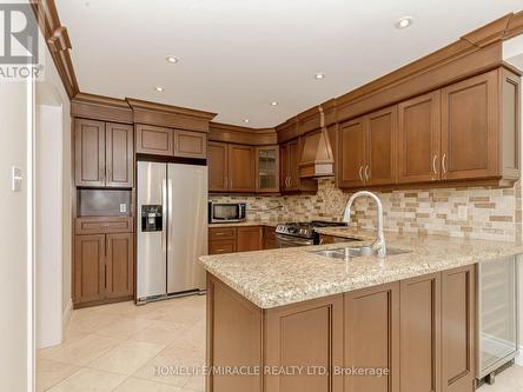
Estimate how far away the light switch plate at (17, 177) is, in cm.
140.3
